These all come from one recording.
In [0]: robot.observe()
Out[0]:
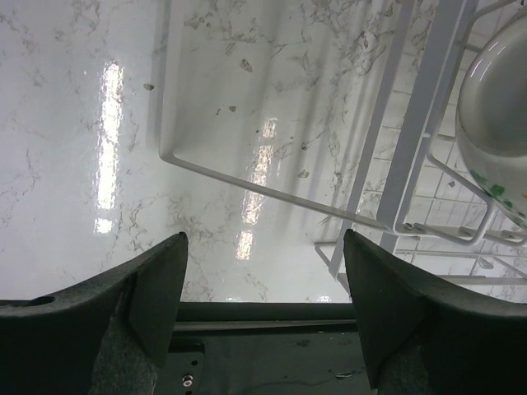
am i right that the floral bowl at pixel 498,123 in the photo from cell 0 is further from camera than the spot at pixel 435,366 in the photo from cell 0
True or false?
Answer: True.
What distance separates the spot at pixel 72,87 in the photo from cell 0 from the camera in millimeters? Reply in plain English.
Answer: The depth is 221 mm.
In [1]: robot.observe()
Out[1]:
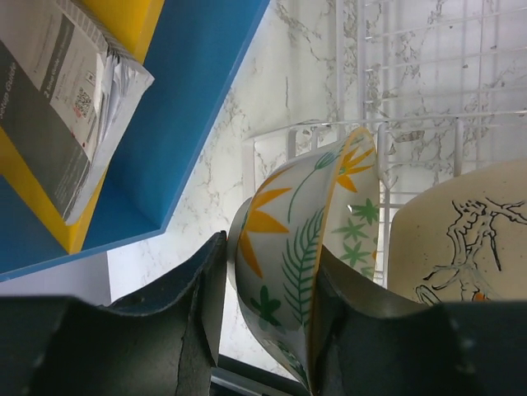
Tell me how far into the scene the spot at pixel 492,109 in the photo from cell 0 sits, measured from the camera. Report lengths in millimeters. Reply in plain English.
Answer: I'd estimate 127 mm.
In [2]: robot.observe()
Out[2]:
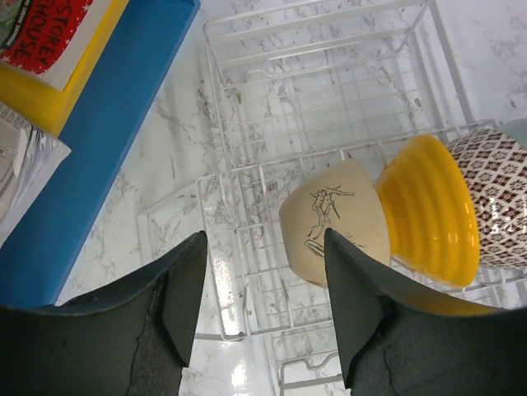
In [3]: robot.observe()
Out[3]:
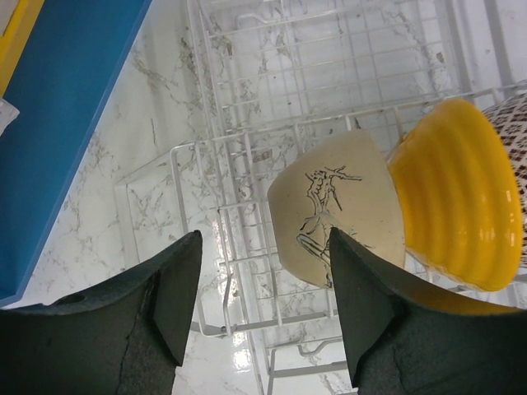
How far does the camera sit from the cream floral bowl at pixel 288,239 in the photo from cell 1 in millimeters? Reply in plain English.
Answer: About 109 mm from the camera.
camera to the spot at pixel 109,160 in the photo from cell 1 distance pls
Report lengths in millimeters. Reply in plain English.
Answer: The camera is 299 mm from the spot at pixel 109,160 in the photo from cell 1.
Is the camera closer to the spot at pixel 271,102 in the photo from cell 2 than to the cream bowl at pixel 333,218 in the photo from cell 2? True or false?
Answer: False.
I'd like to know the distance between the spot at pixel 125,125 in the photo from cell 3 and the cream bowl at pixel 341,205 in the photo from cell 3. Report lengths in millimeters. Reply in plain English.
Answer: Roughly 329 mm in a straight line.
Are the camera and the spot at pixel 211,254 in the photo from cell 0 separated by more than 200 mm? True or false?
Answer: True.
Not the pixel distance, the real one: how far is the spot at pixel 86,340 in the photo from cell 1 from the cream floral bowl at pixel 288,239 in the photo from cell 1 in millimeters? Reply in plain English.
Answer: I'd say 76 mm.
